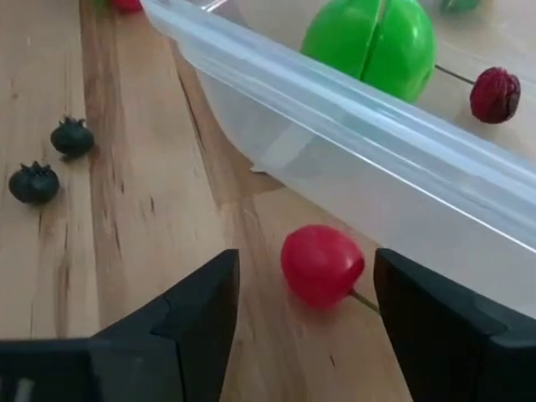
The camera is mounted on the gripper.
### Work out how far the red cherry at (321, 255) is from the camera's viewpoint. (in m)
Somewhere near 0.108 m.

### How far apart are the fingertips and the small red fruit at (495, 96)? (in m)
It's 0.110 m.

### What is the lateral distance, with direction, from the gripper tips to the red cherry at (321, 255)? (in m)
Around 0.004 m right.

